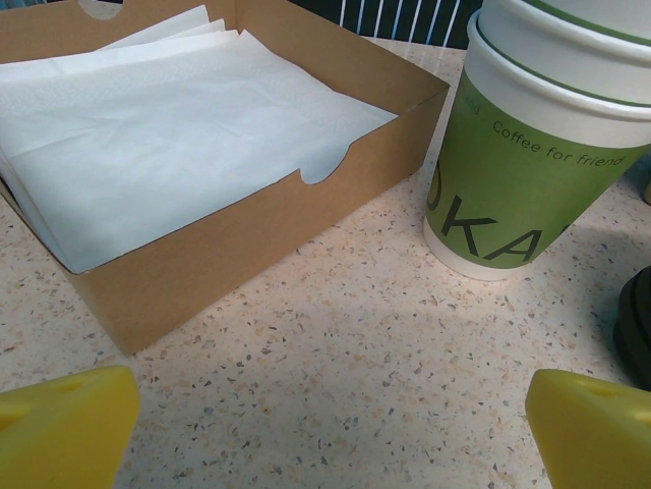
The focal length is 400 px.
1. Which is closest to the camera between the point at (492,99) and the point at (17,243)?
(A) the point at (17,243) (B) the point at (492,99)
B
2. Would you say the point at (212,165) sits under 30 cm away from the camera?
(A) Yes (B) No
A
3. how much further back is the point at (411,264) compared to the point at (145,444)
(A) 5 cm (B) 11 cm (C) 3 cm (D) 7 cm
D
